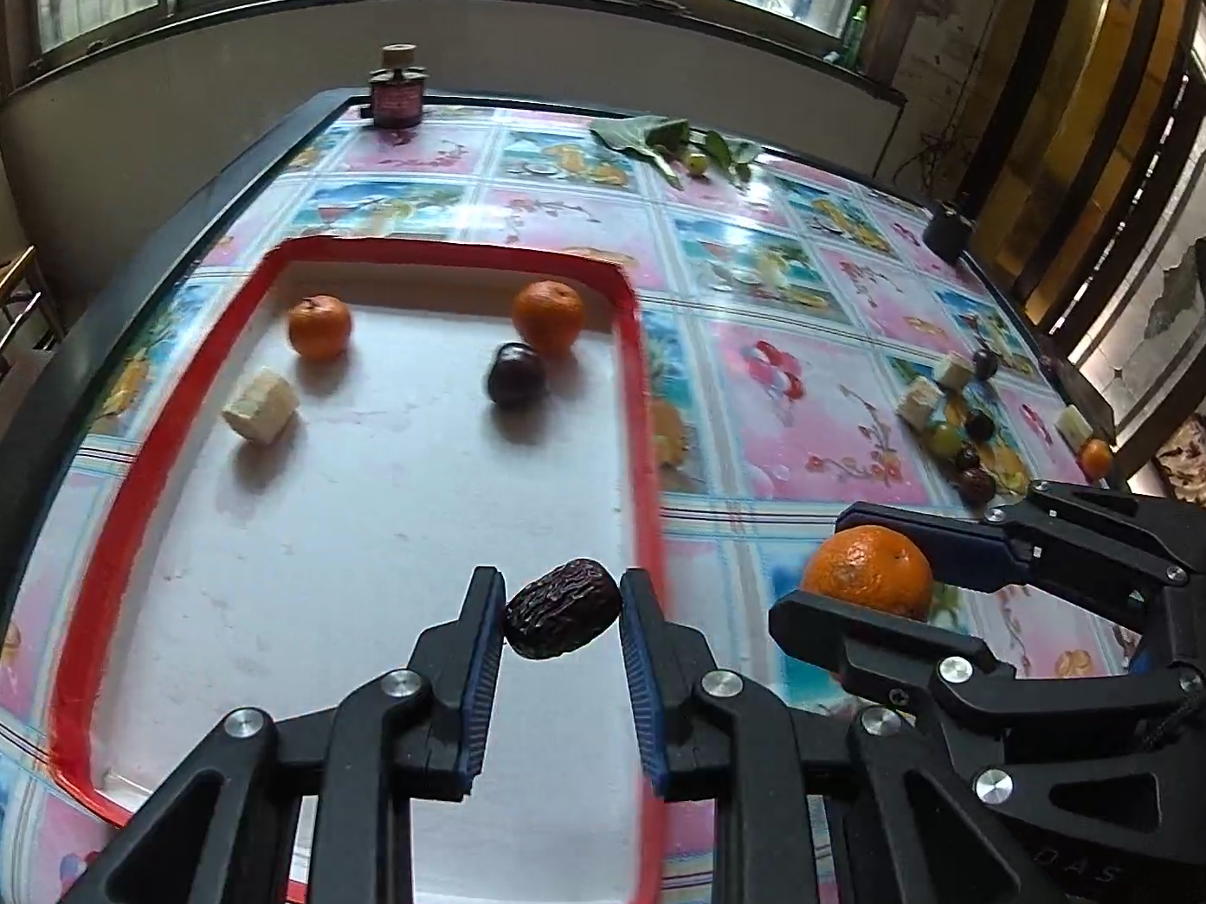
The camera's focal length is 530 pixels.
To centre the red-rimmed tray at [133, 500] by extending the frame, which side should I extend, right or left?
left

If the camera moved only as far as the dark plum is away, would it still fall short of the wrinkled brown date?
no

